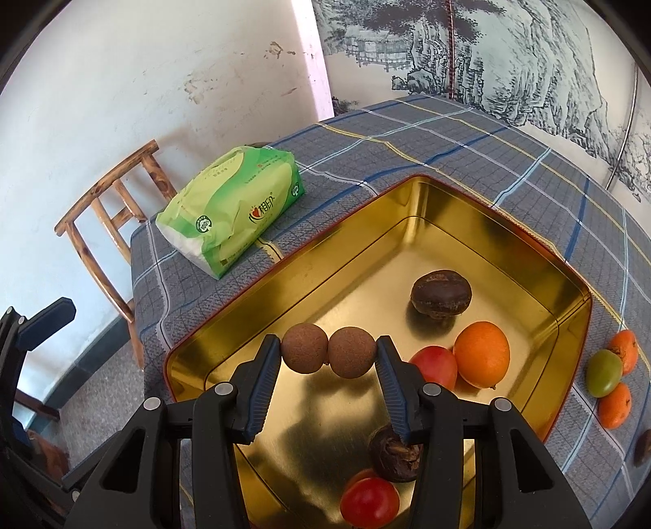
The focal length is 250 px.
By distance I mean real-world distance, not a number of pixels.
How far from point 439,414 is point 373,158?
301 mm

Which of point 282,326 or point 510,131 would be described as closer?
point 282,326

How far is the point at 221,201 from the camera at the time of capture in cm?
19.5

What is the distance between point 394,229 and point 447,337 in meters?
0.103

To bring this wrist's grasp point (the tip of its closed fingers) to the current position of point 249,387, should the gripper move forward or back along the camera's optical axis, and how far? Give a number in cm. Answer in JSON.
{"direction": "back", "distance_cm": 4.9}

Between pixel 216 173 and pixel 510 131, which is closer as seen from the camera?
pixel 216 173

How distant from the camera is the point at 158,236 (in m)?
0.275

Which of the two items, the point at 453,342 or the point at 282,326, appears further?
the point at 282,326

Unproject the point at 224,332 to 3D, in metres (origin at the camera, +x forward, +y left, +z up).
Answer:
(0.145, 0.064, -0.035)

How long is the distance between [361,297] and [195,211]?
0.161m

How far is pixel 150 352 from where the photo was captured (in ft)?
0.496

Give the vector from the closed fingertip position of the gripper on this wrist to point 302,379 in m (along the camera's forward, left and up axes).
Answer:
(0.027, 0.017, -0.032)

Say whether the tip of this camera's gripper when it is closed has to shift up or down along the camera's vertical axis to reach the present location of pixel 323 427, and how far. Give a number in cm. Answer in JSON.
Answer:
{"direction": "down", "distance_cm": 5.7}

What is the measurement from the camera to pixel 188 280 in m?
0.221

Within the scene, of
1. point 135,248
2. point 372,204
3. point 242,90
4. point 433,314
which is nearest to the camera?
point 433,314

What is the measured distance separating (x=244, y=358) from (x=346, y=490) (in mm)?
113

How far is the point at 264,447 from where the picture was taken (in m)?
0.131

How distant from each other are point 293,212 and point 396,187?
113 millimetres

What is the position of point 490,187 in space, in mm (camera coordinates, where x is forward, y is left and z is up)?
(241, -197, 106)

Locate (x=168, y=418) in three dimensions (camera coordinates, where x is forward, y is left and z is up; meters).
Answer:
(0.062, 0.053, -0.048)

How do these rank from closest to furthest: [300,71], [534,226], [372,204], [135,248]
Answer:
[372,204] < [534,226] < [135,248] < [300,71]

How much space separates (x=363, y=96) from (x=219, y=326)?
2.948ft

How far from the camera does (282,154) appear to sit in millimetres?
228

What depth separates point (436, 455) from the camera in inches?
1.90

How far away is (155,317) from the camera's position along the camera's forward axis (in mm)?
196

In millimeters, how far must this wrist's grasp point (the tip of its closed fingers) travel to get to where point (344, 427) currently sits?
58

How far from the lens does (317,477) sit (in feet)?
0.381
